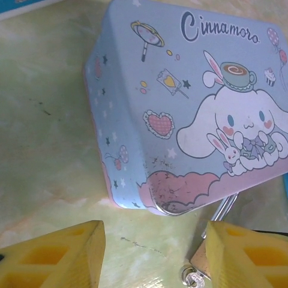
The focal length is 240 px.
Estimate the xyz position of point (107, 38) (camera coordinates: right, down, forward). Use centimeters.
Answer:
(-2.1, -6.2, 13.7)

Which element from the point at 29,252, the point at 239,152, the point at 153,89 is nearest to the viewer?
the point at 29,252

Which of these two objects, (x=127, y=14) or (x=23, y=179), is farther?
(x=23, y=179)

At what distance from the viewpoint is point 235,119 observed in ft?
0.515

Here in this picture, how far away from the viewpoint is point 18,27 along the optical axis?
0.594ft

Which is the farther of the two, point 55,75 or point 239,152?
point 55,75

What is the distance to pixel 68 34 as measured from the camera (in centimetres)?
19.8

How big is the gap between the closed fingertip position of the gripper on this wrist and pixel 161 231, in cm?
11.2

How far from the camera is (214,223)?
86 mm

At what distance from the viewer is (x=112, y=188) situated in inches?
6.79

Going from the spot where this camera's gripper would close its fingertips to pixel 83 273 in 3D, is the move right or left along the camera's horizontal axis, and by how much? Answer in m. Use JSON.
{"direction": "left", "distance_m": 0.023}

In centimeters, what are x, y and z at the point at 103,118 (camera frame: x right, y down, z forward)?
(-2.8, -1.8, 16.5)

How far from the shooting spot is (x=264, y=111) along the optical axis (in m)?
0.173

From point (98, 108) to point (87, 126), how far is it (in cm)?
2.3

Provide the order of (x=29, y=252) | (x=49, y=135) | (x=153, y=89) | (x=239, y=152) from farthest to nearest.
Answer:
(x=49, y=135)
(x=239, y=152)
(x=153, y=89)
(x=29, y=252)

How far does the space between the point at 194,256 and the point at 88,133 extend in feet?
0.463

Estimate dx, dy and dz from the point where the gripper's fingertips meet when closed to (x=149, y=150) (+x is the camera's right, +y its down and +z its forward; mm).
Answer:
(-1, -26, 28)

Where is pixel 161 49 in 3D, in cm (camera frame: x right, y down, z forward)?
(1.1, -5.6, 14.0)

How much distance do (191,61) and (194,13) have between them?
0.039m

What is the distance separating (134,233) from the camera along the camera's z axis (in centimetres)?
18.7

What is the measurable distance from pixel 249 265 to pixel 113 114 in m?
0.110

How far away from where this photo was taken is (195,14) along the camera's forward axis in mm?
159

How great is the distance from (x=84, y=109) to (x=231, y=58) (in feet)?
0.386

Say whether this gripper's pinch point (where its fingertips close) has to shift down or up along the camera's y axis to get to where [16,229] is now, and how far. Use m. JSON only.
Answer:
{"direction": "down", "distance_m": 0.025}

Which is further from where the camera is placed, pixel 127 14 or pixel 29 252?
pixel 127 14

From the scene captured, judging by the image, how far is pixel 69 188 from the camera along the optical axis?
0.172 metres

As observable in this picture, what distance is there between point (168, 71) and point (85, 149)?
88mm
